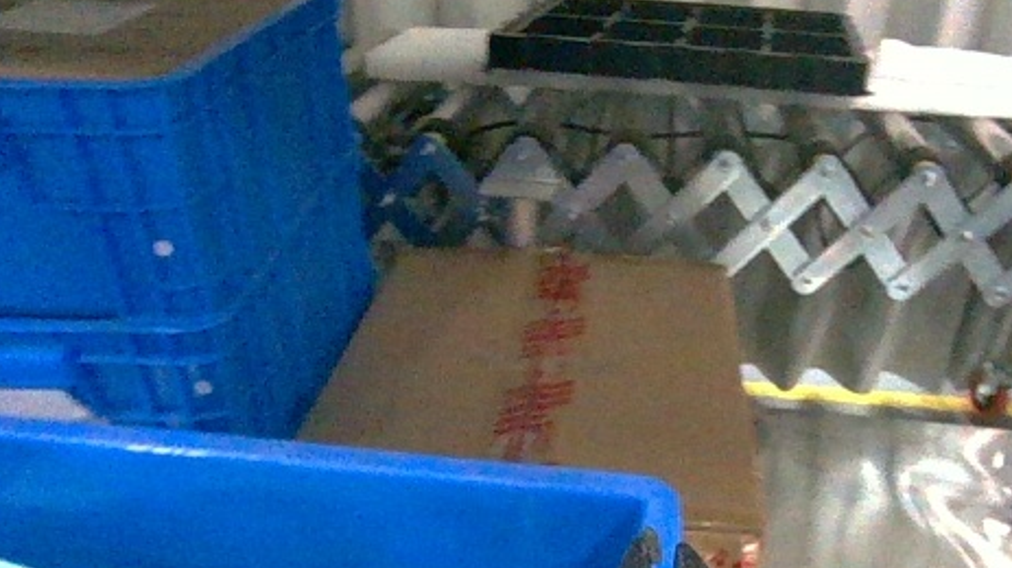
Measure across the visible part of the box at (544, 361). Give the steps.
True span ≈ 39.9 cm
Edges: (366, 317), (751, 414)
Apparent span = sqrt((751 - 366)^2 + (414 - 317)^2) = 397 px
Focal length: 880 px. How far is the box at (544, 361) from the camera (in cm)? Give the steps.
Depth = focal length * true span / apparent span = 880 * 39.9 / 397 = 88.4 cm
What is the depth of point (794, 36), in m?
1.150
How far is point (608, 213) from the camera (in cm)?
104.3
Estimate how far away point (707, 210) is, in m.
1.036
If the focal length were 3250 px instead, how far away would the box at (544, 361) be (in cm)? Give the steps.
Depth = focal length * true span / apparent span = 3250 * 39.9 / 397 = 326.6 cm
